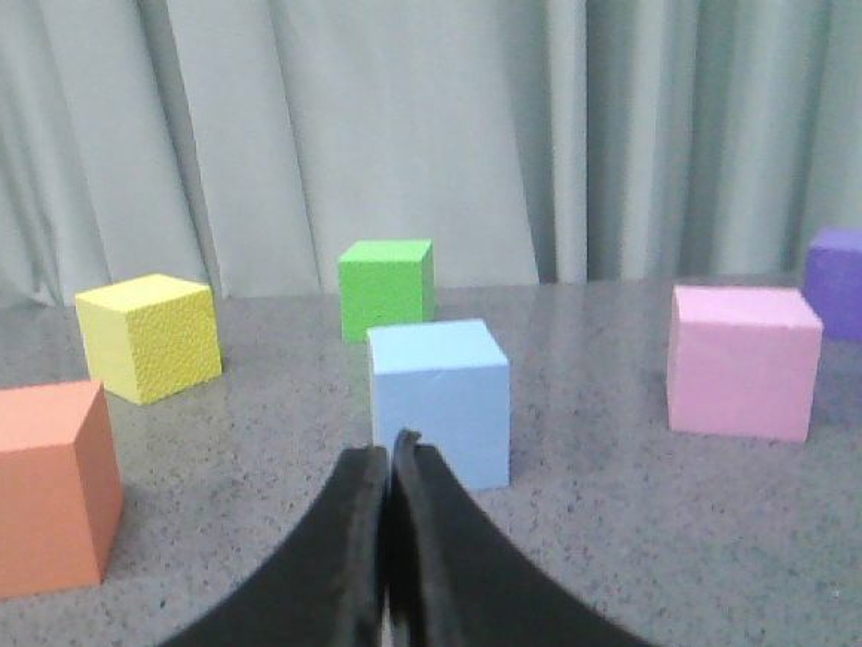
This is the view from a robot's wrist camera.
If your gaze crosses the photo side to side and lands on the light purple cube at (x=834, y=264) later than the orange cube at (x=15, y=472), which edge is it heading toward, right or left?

right

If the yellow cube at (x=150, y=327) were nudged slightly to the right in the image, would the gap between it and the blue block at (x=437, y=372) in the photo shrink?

yes

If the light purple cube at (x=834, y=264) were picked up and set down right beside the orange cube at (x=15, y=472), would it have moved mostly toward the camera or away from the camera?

toward the camera

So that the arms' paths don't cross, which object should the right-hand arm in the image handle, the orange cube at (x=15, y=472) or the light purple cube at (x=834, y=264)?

the light purple cube

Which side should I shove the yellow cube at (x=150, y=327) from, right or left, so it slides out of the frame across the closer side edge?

right

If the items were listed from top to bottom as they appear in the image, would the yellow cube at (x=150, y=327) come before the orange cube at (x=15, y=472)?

yes

